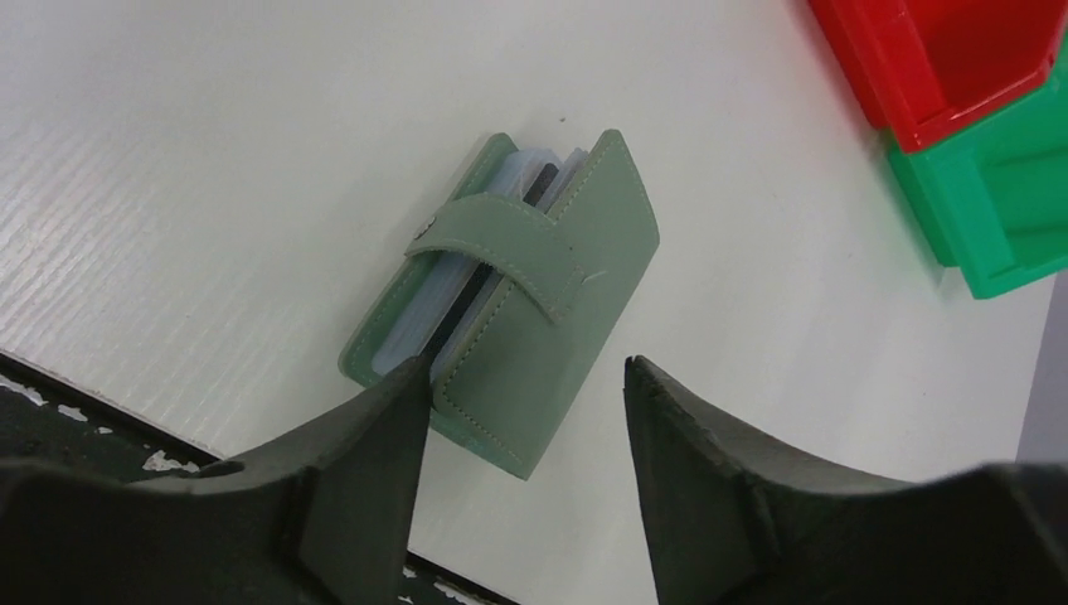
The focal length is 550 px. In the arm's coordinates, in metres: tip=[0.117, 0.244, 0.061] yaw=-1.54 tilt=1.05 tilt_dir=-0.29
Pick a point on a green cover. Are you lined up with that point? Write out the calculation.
Green cover: at (572, 255)
Spot straight below the gripper: (513, 364)
Offset right in the image ~ 0.018 m
Offset up in the image ~ 0.032 m
Image right, in the arm's axes = (cos(yaw), sin(yaw)) = (cos(-1.54), sin(-1.54)) = (0.031, -1.000)
Image up, in the arm's axes = (-sin(yaw), cos(yaw)) = (1.000, 0.031)
Move = offset right * image right + offset up * image up = 0.018 * (0.031, -1.000) + 0.032 * (1.000, 0.031) = (0.033, -0.017) m
Goal = tip + move = (0.117, 0.244) + (0.033, -0.017) = (0.150, 0.227) m
Distance to move = sqrt(0.033**2 + (-0.017)**2) = 0.037 m
Lined up (within 0.02 m)? 0.037 >= 0.02, so no
